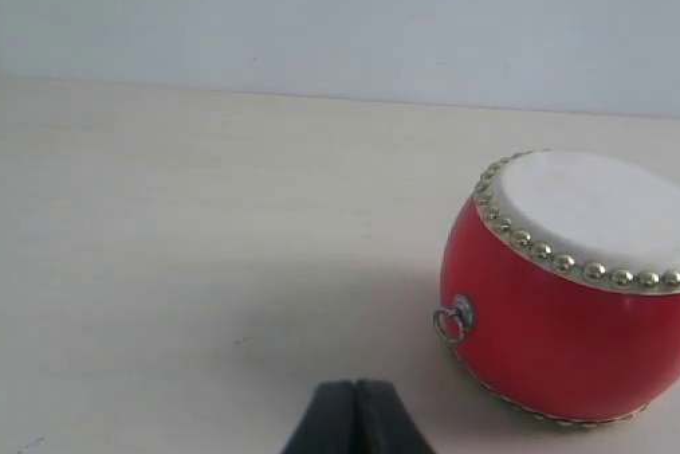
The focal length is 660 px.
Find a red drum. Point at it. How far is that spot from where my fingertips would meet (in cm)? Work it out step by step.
Where the fingertips would meet: at (356, 428), depth ≈ 12.0 cm
Red drum: at (581, 280), depth ≈ 28.7 cm
Forward = object depth − fingertip depth = 28.7 − 12.0 = 16.7 cm
Right of the fingertips ≈ 10.0 cm
Down from the fingertips ≈ -2.0 cm
Total distance = √(forward² + right² + down²) = √(16.7² + 10.0² + (-2.0)²) = 19.6 cm
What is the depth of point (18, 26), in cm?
61.1
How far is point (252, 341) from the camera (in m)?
0.374
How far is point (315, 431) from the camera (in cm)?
9.5
